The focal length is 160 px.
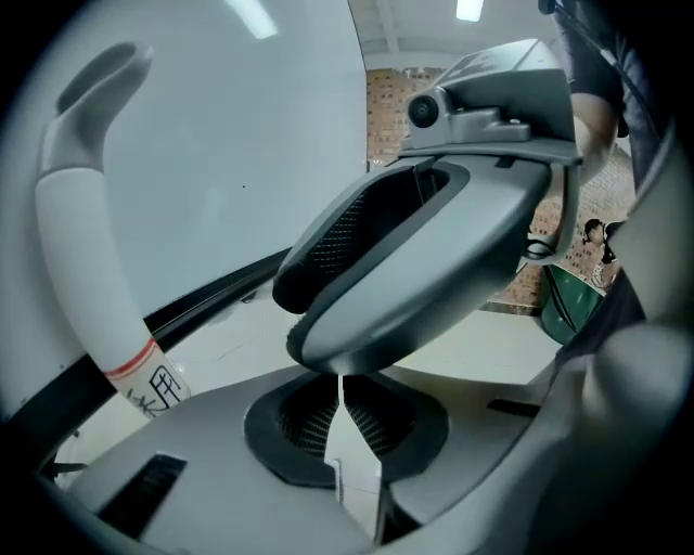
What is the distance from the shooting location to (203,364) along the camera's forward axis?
0.820m

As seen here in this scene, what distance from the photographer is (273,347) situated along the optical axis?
3.462ft

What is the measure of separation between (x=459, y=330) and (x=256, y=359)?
5.250ft

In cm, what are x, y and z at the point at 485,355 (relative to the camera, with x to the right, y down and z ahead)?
(106.4, 62.1, 89.5)

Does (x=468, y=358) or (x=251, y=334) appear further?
(x=251, y=334)

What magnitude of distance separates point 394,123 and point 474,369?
6.914 ft

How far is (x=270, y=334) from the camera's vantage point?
3.849 feet

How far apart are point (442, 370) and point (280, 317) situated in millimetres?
1316

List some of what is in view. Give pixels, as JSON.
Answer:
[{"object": "wall", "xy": [251, 120]}, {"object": "white handle", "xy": [92, 250]}]

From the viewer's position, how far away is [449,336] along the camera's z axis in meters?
1.131

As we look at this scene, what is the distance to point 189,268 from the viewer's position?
0.382 feet

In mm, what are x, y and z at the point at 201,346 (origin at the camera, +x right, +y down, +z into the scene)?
(-1060, 576, 957)

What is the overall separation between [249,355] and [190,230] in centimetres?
116.2

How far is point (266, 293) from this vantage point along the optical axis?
1.751 m

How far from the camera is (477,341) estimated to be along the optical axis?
1.031 meters

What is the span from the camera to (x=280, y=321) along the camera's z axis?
132.0 cm
